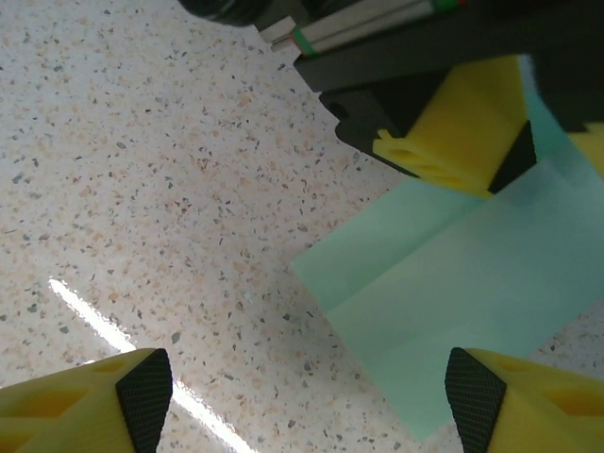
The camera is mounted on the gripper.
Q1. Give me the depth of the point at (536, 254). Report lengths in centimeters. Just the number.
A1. 17.0

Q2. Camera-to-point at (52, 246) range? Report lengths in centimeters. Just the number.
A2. 16.2

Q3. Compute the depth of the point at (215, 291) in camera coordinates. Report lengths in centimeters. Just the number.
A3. 16.3

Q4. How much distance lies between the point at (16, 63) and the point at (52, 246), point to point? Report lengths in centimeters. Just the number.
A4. 8.8

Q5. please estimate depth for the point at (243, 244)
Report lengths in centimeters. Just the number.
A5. 16.5

